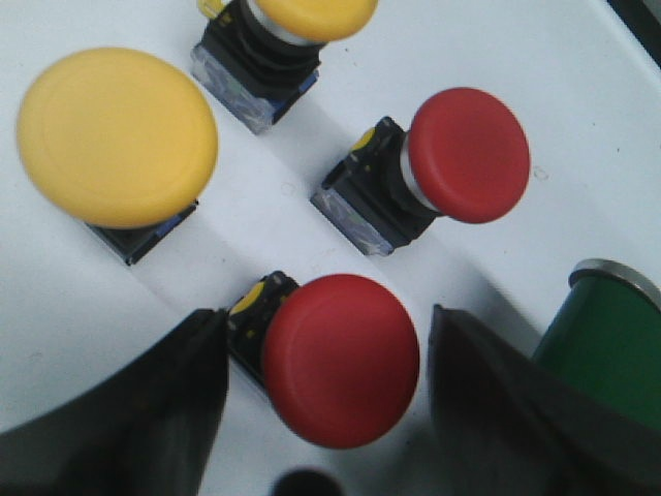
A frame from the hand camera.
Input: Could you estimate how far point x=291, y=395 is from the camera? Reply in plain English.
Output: Its depth is about 0.108 metres.
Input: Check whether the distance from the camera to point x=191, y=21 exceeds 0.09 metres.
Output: Yes.
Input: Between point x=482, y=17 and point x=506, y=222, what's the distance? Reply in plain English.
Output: Close to 0.102 metres.
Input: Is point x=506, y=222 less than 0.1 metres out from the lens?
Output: No.
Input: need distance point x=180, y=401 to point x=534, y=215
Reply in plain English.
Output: 0.199 metres
